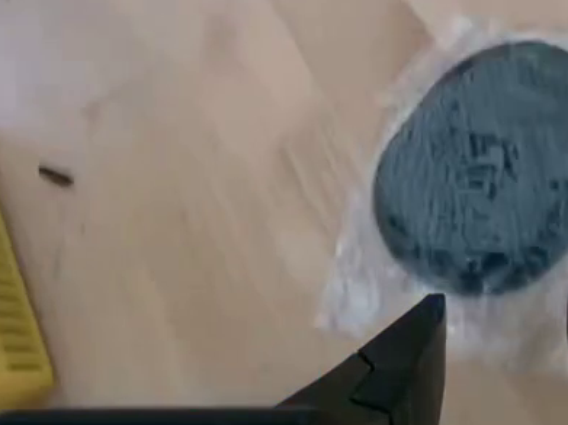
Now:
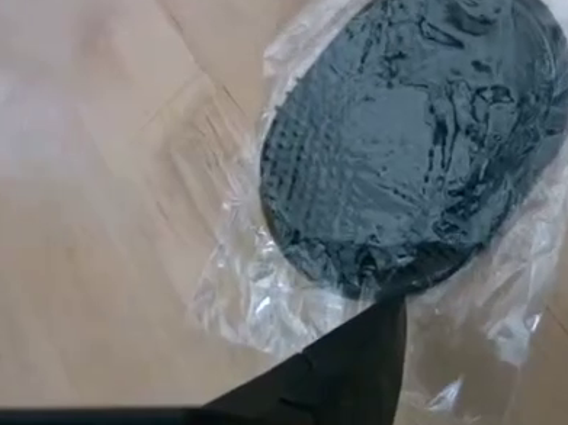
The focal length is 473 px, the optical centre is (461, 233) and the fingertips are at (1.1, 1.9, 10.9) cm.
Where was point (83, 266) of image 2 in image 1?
[200, 234]
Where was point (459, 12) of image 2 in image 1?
[536, 76]
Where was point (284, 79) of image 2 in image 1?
[395, 108]
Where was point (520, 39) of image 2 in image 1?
out of view
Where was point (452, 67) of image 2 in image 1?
[536, 117]
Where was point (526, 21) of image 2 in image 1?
out of view
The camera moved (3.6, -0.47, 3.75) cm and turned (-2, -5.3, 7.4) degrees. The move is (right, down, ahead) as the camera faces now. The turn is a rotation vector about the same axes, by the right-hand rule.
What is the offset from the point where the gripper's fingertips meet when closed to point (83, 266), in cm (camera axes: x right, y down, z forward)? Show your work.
Match in image 1: (200, 234)
Lens distortion: small
With the camera's turn undone = (200, 234) rotated by (2, 5.3, -7.4) degrees = (256, 247)
Shift in x = 256 - 83 = 173 px
Pixels from centre = 256 - 461 = -205 px
Depth = (focal length · move right - pixels from centre · move ahead) / shift = (473 · 3.6 - (-205) · 3.75) / 173 = (1702.8 - (-768.75)) / 173 = 2471.55 / 173 = 14.3 cm
Right of the camera ≈ -11.6 cm
Down from the camera ≈ 1.0 cm
Offset = (right, down, depth) - fingertips = (-11.6, 1.0, 14.3) - (1.1, 1.9, 10.9) = (-12.7, -0.9, 3.4) cm
Between the fingers? no
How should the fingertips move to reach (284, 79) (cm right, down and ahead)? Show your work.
Match in image 1: (395, 108)
Lens distortion: small
With the camera's turn undone = (395, 108) rotated by (2, 5.3, -7.4) degrees = (422, 98)
Shift in x = 422 - 284 = 138 px
Pixels from centre = 422 - 461 = -39 px
Depth = (focal length · move right - pixels from centre · move ahead) / shift = (473 · 3.6 - (-39) · 3.75) / 138 = (1702.8 - (-146.25)) / 138 = 1849.05 / 138 = 13.4 cm
Right of the camera = (x - centre x) · depth / focal length = (284 - 461) · 13.4 / 473 = -5.0 cm
Down from the camera = (y - centre y) · depth / focal length = (79 - 233) · 13.4 / 473 = -4.4 cm
Offset = (right, down, depth) - fingertips = (-5.0, -4.4, 13.4) - (1.1, 1.9, 10.9) = (-6.1, -6.3, 2.5) cm
Between the fingers? no
